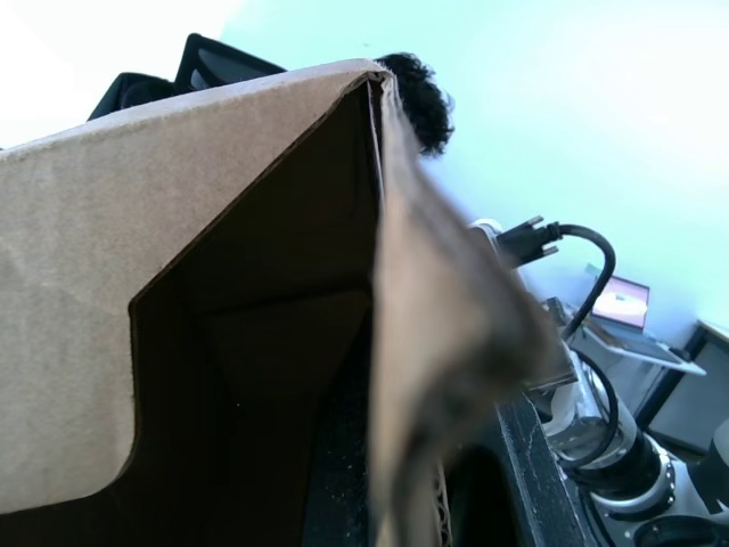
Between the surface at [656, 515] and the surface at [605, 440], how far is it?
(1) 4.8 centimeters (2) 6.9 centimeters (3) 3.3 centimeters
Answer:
2
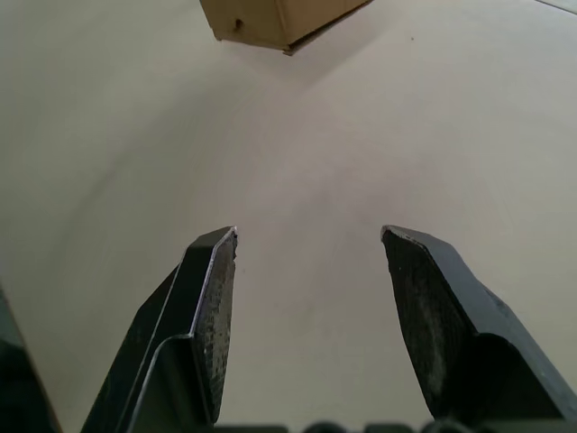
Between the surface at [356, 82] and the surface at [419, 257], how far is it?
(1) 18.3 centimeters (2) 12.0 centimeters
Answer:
1
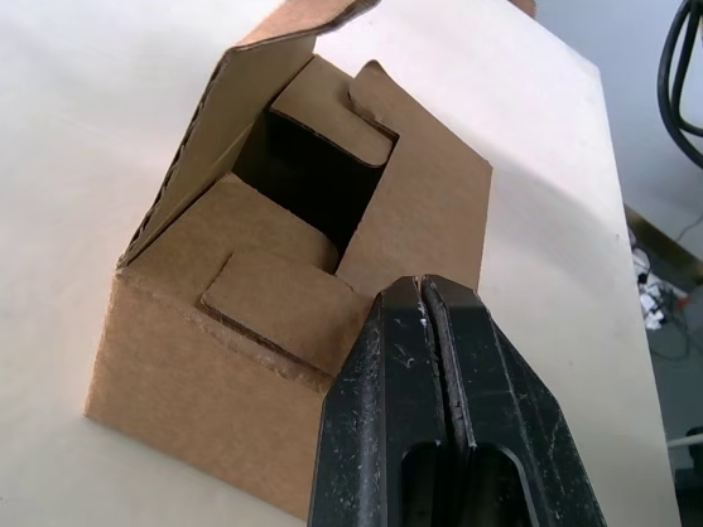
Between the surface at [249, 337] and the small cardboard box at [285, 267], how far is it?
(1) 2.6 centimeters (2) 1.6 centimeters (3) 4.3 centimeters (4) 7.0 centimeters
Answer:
2
